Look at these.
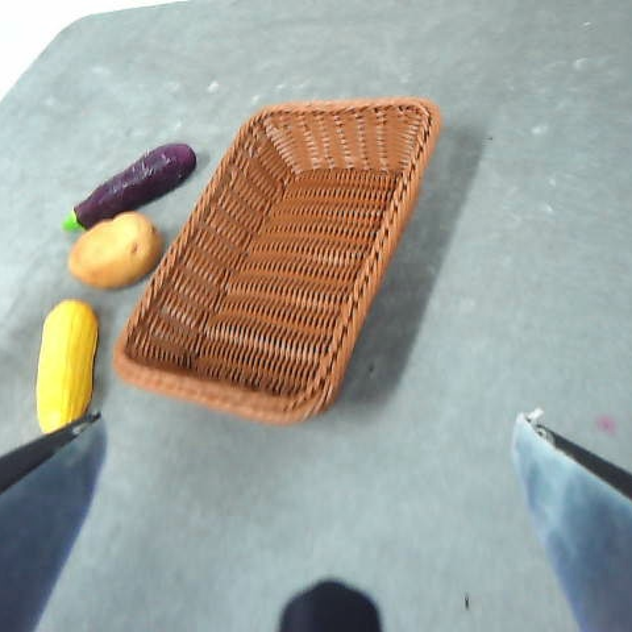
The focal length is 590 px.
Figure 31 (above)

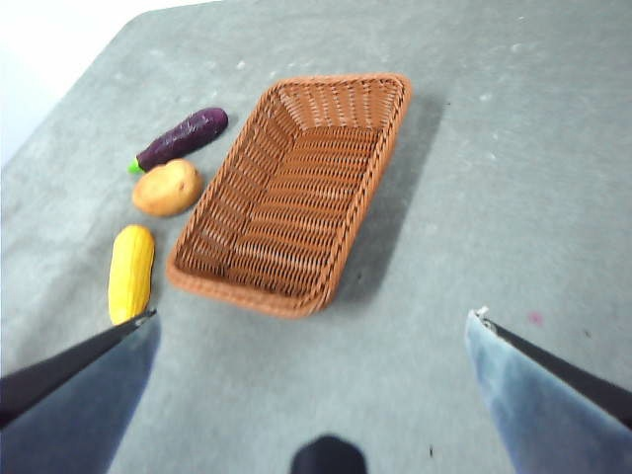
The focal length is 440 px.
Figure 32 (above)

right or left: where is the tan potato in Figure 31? Left
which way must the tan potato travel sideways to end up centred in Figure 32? Right
